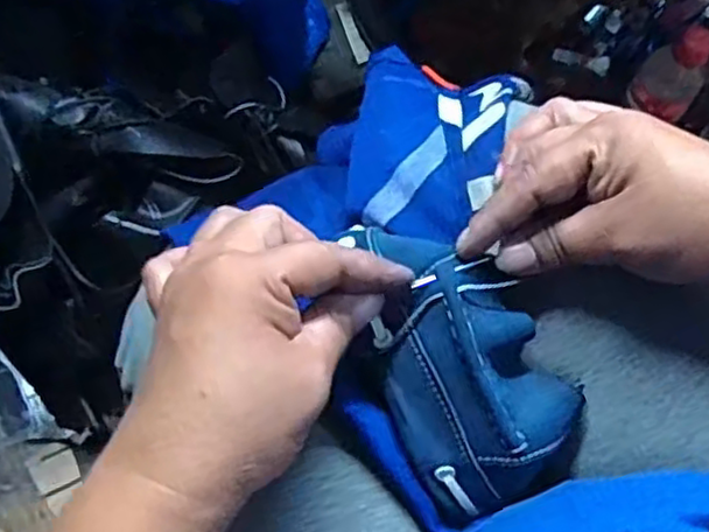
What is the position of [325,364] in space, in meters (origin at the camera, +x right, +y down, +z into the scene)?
(-0.010, 0.035, 0.286)

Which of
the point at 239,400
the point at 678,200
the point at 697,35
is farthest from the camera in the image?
the point at 697,35

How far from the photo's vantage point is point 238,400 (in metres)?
0.261

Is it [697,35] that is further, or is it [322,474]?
[697,35]

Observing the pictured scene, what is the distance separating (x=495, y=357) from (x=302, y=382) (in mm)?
96

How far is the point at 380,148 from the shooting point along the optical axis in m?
0.397

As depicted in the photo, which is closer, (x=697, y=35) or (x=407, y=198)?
(x=407, y=198)

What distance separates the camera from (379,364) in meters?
0.336

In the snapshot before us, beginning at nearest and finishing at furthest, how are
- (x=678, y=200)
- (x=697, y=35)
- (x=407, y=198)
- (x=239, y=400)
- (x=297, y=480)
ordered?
(x=239, y=400) → (x=678, y=200) → (x=297, y=480) → (x=407, y=198) → (x=697, y=35)

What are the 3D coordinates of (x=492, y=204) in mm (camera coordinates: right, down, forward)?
(59, -26, 332)

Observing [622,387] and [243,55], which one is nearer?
[622,387]

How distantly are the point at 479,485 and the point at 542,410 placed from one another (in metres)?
0.043

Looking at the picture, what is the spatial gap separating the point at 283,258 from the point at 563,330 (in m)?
0.140

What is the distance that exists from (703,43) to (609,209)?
42.1 cm

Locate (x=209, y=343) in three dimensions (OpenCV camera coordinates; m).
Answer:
(-0.048, 0.026, 0.266)

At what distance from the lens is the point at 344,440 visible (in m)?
0.341

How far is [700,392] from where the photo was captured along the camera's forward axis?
1.075 feet

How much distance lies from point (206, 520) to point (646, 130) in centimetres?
21.8

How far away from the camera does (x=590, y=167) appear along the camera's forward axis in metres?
0.314

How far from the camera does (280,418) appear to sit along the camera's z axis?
268 millimetres

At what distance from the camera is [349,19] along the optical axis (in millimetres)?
872

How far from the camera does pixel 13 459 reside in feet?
2.064

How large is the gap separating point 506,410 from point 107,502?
15.8cm
